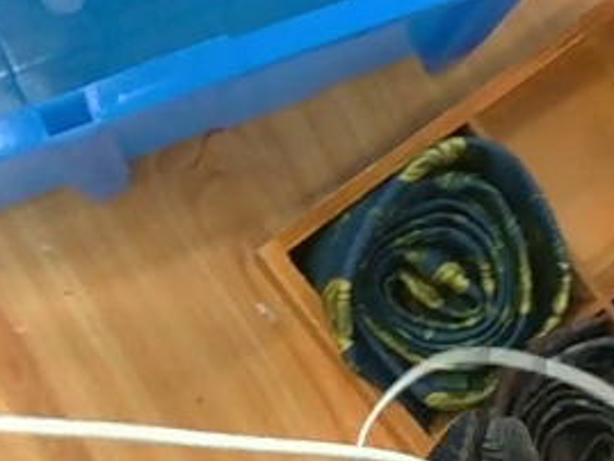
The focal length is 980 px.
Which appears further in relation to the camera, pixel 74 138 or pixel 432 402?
pixel 432 402

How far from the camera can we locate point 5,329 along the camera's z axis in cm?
37.8

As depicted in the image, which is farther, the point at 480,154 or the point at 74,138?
the point at 480,154

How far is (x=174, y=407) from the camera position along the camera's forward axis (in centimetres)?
37.9

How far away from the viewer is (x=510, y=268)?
0.352 m

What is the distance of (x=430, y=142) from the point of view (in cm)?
35.1

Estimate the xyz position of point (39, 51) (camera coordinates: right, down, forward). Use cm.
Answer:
(-9.2, -6.3, 38.9)

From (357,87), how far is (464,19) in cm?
7.0

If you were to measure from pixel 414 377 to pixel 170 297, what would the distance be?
10.1cm

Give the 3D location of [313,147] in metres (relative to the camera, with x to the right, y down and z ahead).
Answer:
(0.005, -0.032, 0.396)

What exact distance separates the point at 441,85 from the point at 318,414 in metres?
0.141

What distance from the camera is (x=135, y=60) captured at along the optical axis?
39.1 cm

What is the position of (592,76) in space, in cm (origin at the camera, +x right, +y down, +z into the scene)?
(12.0, -6.6, 40.5)

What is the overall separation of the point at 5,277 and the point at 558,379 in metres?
0.200

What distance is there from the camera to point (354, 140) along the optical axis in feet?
1.304

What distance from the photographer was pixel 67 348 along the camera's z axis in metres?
0.379

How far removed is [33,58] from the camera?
1.274 ft

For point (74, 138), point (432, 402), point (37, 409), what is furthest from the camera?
point (37, 409)

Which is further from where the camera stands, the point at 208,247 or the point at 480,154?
the point at 208,247

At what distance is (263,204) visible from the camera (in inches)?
15.41

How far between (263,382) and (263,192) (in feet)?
0.238

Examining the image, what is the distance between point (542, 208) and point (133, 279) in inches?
6.02

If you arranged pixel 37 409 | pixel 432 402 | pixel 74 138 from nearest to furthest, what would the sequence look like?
pixel 74 138 < pixel 432 402 < pixel 37 409
